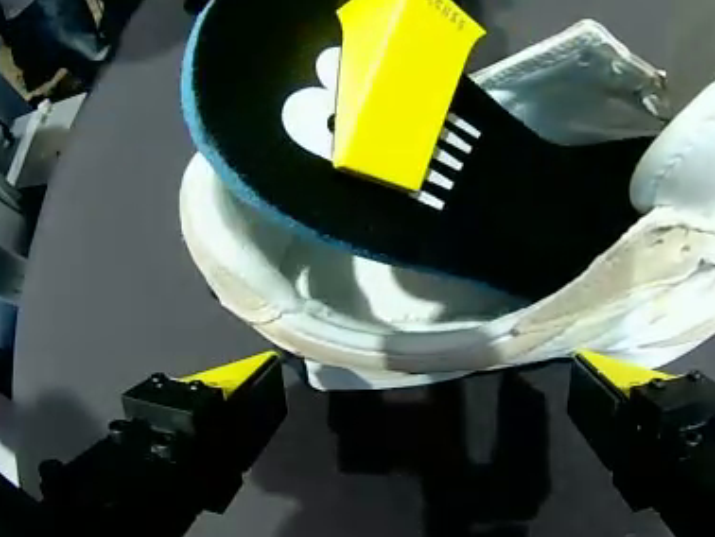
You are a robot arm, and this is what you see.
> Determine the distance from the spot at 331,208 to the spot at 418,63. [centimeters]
3.2 cm
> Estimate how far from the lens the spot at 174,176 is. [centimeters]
24.1 cm
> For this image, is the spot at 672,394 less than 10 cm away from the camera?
Yep
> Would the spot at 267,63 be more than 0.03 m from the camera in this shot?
Yep
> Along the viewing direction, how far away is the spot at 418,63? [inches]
2.6 in
